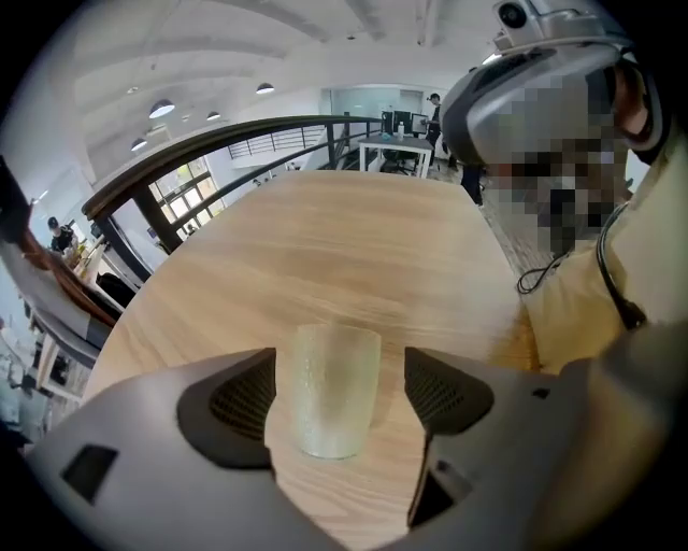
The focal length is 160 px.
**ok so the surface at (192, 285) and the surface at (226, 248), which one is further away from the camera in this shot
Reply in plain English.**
For the surface at (192, 285) versus the surface at (226, 248), the deeper object is the surface at (226, 248).

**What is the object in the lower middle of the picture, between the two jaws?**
It is a translucent, pale greenish cup.

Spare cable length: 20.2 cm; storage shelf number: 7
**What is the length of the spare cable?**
The spare cable is 20.2 cm long.

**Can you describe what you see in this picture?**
A gripper's two jaws are open around a translucent, pale cup on a light wooden table, with a railing, desks and people in a bright indoor space behind it.

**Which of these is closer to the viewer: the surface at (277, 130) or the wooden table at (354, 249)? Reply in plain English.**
From the camera's viewpoint, the closer of the surface at (277, 130) and the wooden table at (354, 249) is the wooden table at (354, 249).

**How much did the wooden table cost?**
I can't tell from the photo.

